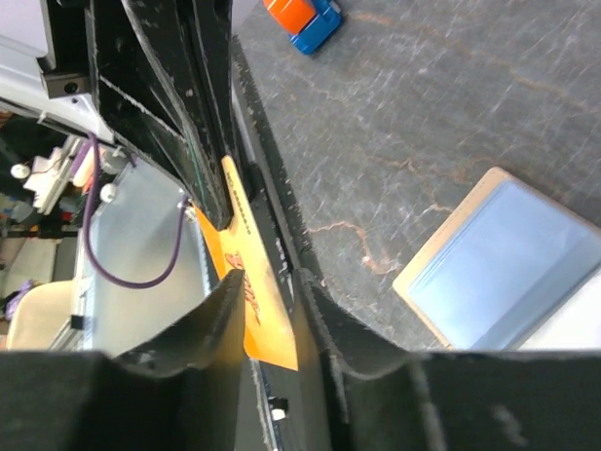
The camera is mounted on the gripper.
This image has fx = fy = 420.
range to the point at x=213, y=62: 153 mm
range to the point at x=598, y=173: 237 mm
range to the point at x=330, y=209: 379 mm
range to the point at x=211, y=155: 155 mm
